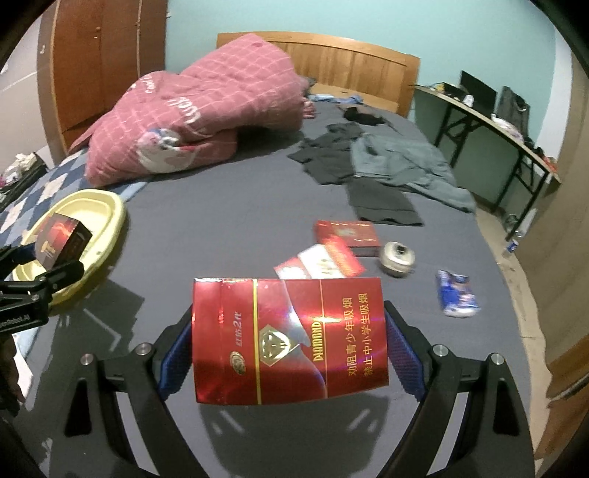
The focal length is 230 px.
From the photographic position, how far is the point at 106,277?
251mm

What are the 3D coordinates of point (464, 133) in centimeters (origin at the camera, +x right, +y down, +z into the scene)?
(97.8, -61.9, 88.9)

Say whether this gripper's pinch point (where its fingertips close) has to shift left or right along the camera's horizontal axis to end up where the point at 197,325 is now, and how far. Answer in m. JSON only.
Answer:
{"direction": "left", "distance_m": 0.039}

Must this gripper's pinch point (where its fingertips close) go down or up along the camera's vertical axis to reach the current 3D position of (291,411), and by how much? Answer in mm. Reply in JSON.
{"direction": "down", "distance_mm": 122}

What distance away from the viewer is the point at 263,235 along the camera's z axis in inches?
13.22

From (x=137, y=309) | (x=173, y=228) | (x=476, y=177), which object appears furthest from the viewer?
(x=476, y=177)

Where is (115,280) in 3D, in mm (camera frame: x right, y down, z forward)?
(-253, 54, 251)

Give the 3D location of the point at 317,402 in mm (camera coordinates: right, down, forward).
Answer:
(25, 153, 177)

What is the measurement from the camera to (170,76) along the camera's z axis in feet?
2.05

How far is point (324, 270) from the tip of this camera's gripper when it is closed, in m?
0.13

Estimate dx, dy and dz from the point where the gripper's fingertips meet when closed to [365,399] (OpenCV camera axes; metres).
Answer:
(0.072, 0.120, 0.048)

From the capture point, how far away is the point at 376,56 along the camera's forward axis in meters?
1.04

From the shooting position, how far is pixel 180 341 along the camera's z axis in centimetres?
7.6

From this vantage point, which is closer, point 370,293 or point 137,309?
point 370,293

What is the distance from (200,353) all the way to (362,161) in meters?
0.50

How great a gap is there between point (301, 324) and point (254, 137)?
650 mm

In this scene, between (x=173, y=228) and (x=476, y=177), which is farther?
(x=476, y=177)

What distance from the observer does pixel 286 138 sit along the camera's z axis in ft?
2.08

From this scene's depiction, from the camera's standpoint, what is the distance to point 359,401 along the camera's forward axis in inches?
6.95

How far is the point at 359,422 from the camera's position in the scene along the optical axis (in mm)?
160

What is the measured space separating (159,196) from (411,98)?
160.3 centimetres

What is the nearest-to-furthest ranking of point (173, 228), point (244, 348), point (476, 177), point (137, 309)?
point (244, 348)
point (137, 309)
point (173, 228)
point (476, 177)

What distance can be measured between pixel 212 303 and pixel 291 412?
16.0 centimetres

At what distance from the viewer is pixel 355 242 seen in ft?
1.00

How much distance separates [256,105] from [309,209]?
0.843 ft

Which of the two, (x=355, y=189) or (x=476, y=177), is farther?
(x=476, y=177)

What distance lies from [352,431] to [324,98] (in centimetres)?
148.4
